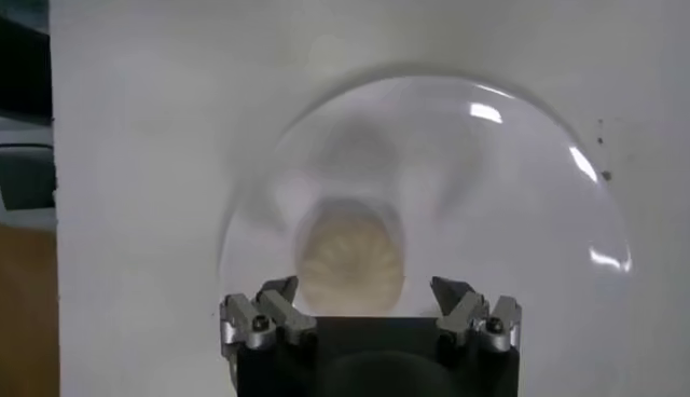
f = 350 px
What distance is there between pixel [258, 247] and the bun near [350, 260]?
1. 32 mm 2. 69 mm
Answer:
2. 69 mm
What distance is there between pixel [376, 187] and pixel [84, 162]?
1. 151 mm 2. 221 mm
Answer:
2. 221 mm
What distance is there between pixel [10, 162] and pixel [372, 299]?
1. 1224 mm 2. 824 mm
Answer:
2. 824 mm
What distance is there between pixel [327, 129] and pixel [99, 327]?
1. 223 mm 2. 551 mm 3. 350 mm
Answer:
1. 223 mm
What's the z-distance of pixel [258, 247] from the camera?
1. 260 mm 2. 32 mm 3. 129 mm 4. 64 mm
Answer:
1. 260 mm
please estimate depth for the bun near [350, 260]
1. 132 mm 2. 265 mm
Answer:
2. 265 mm
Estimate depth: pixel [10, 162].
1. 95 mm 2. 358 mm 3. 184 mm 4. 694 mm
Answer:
4. 694 mm
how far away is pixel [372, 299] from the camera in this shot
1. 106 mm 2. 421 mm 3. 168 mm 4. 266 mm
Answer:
4. 266 mm
